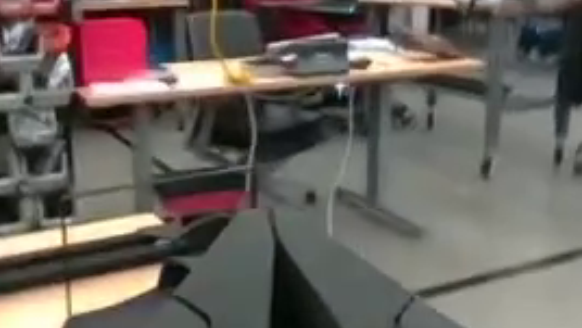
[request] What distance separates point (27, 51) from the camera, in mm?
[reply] 2205 millimeters.
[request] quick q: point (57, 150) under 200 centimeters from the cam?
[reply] No.
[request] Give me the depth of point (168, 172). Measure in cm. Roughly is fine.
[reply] 296 centimeters.
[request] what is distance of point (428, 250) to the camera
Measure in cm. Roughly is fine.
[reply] 313 centimeters.
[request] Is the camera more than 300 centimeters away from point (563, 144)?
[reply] Yes.
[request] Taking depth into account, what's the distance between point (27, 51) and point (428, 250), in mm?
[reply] 1862 millimeters.
